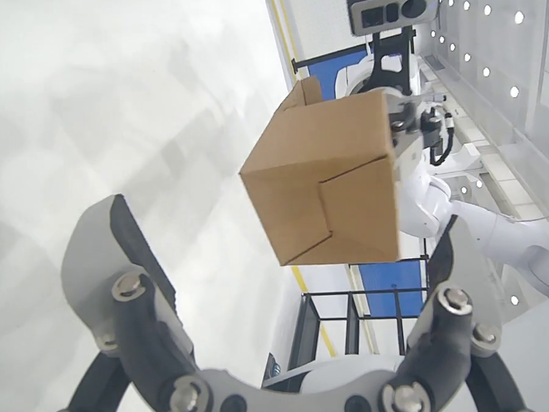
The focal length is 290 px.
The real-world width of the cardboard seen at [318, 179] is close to 8.0 cm.
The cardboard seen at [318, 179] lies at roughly 15.4 cm from the camera.
